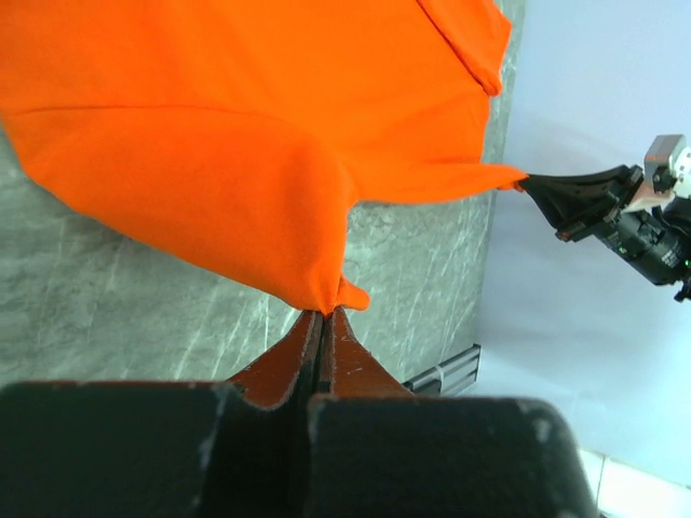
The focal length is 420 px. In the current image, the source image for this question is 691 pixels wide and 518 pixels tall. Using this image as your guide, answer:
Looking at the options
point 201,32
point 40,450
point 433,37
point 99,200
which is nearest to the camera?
point 40,450

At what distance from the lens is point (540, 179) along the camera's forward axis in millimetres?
532

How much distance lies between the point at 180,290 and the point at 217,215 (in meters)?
0.077

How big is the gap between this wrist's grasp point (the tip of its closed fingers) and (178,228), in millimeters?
102

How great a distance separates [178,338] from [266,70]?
0.612ft

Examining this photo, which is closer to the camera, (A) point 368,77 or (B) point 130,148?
(B) point 130,148

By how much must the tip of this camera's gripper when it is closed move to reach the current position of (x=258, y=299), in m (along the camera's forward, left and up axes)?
(0.170, 0.059, -0.011)

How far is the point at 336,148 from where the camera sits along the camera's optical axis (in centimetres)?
35.4

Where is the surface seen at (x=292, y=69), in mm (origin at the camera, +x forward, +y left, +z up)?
(304, 38, 139)

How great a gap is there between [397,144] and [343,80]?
10.7cm

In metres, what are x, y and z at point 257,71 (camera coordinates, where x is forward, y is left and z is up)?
(0.278, 0.057, 0.126)

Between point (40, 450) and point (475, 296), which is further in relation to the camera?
point (475, 296)

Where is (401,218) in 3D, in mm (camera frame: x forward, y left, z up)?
(473, -64, 48)

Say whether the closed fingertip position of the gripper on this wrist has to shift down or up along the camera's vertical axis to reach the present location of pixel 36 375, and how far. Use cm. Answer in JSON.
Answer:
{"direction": "down", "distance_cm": 3.9}

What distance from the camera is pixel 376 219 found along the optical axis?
43.2 centimetres

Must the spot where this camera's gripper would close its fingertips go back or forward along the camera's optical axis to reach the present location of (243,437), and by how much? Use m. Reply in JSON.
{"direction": "back", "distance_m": 0.105}

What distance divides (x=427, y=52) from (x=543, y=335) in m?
0.513

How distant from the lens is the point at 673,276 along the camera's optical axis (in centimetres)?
47.9

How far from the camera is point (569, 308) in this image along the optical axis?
2.288ft

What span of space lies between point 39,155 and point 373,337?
1.156 ft

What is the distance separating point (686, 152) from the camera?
416mm

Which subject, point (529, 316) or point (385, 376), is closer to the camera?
point (385, 376)

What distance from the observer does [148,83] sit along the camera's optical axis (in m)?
0.222

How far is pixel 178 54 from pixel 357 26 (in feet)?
0.593

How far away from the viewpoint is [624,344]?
656mm

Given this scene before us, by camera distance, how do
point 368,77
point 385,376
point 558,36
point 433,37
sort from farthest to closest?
1. point 558,36
2. point 433,37
3. point 368,77
4. point 385,376

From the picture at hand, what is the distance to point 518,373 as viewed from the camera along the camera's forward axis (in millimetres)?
753
